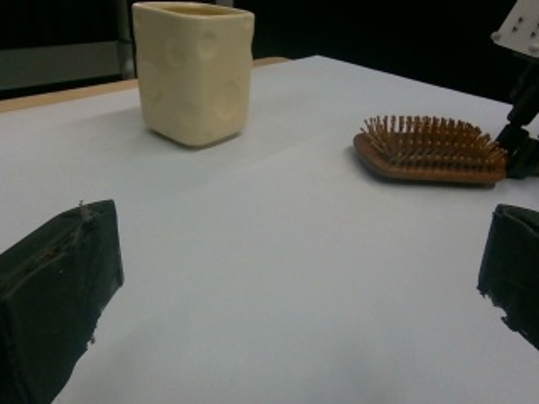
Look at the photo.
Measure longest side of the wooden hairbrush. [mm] 133 millimeters
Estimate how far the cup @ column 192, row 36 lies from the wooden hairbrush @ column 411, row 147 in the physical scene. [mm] 201 millimeters
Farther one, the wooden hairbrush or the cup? the wooden hairbrush
